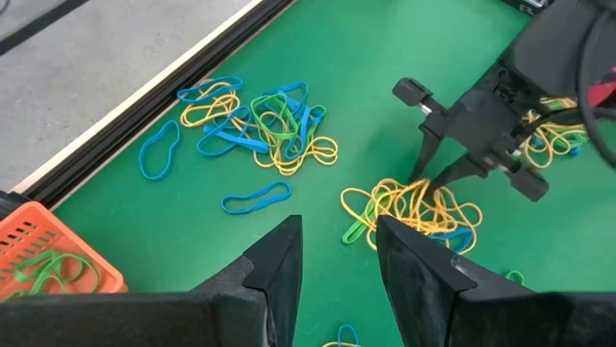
How distant is the mat at 336,236 from the orange basket at 48,265?

about 0.278 m

How far is the orange basket at 48,265 from me, looking through this camera?

about 0.285 m

The mat at 336,236 or the point at 359,133, which one's closer?

the mat at 336,236

which is nearer, the point at 294,279 or the point at 108,176

the point at 294,279

